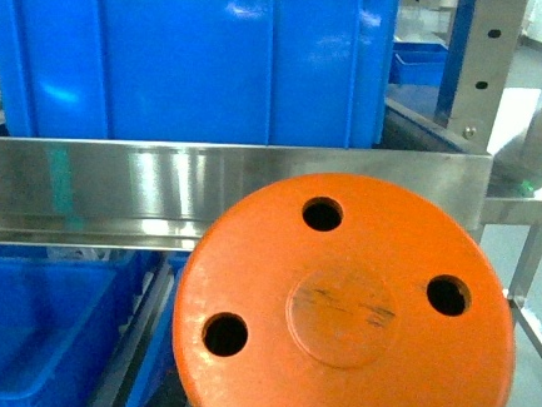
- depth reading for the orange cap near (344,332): 6cm
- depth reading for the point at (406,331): 6cm
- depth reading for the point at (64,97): 41cm
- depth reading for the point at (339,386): 6cm
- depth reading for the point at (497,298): 7cm
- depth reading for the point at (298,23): 39cm
